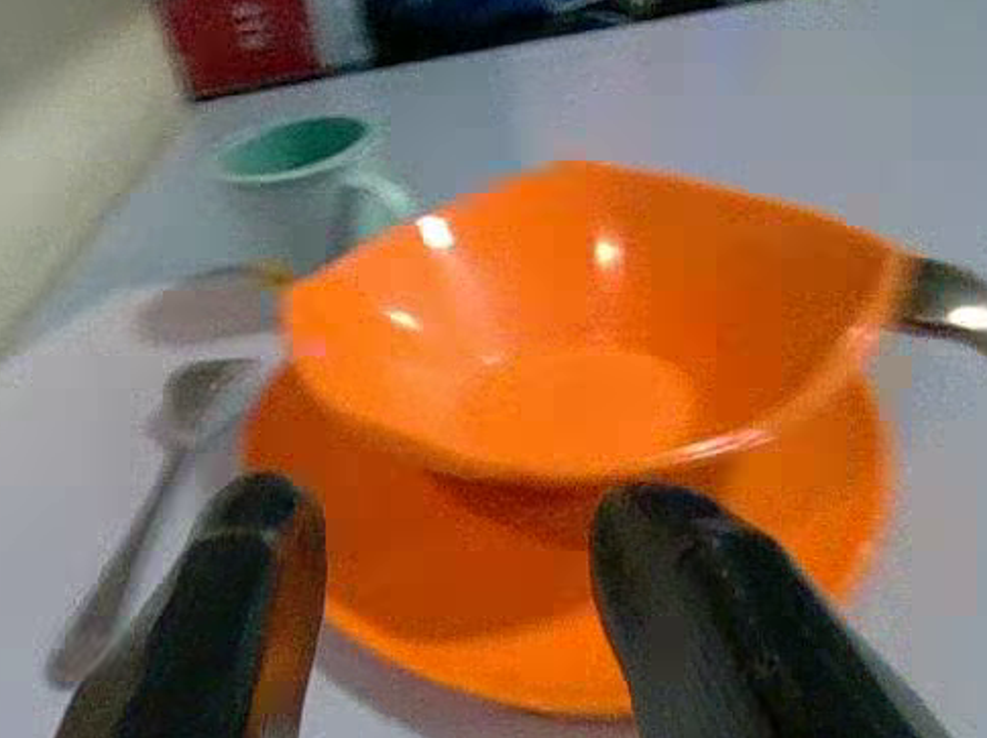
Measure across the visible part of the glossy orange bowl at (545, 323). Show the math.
Physical size ≈ 19.1 cm
Endpoints: (285, 323), (886, 323)
Size in the image = 886 − 285 = 601 px
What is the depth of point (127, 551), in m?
0.31
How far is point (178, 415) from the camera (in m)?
0.38
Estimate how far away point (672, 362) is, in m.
0.32
